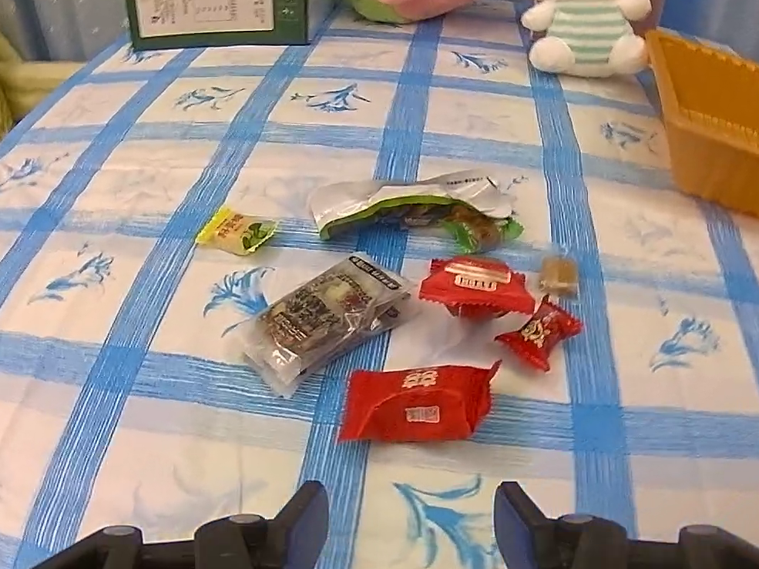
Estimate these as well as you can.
Query: If this photo were flipped vertically, top to bottom, would the brown caramel be on the left or right side of the yellow-green candy located at x=237, y=229? Return JSON.
Result: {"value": "right"}
Query: A speaker who always confuses left and right asks for 'the left one' of the brown caramel and the yellow-green candy located at x=237, y=229 in this picture. Which do they actually want, the brown caramel or the yellow-green candy located at x=237, y=229? Return JSON.
Result: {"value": "the brown caramel"}
Query: If a marble started at the small red candy located at x=538, y=333 and rolled straight toward the left edge of the photo, would it cross the photo's centre line? Return JSON.
Result: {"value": "yes"}
Query: Plotting raw top-origin pixel (x, y) centers on a standard y-up chart, which point sits nearer the chart's bottom, the brown caramel or the large red packet located at x=418, y=400? Return JSON.
Result: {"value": "the brown caramel"}
Query: Which way in the image would the large red packet located at x=418, y=400 need to slide to cover the small red candy located at x=538, y=333, right or left? Return JSON.
Result: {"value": "right"}
Query: Compared with the large red packet located at x=418, y=400, does the brown caramel have more room between it and the photo's top edge? Return JSON.
Result: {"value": "no"}
